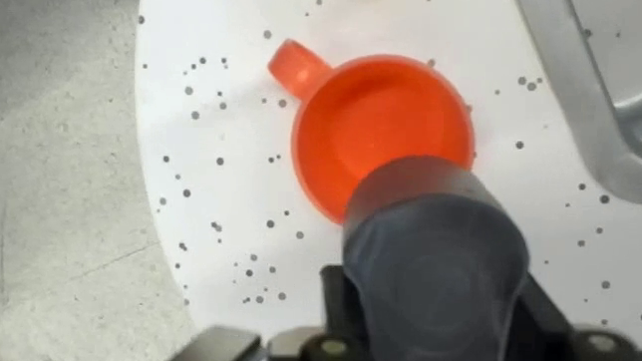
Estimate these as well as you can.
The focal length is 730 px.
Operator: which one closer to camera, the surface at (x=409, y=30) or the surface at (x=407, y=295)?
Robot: The surface at (x=407, y=295)
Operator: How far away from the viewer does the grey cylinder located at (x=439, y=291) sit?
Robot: 15.1 cm
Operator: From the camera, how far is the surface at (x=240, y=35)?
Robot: 27.2 cm
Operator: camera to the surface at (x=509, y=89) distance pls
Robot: 26.0 cm
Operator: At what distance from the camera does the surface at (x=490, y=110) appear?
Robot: 26.2 cm
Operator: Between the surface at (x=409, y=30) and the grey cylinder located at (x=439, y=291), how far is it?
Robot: 13.4 cm
